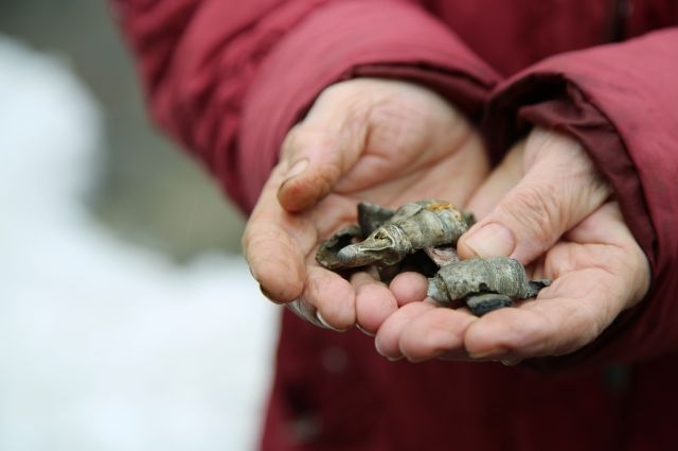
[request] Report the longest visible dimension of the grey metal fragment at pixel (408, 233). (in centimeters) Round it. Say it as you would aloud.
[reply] five centimetres
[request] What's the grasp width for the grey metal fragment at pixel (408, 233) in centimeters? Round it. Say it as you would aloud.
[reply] two centimetres
